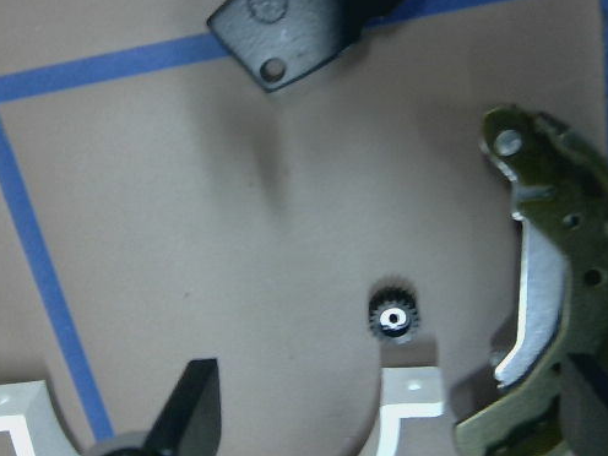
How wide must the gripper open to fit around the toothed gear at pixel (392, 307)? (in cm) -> 2.0
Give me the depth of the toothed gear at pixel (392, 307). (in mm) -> 235
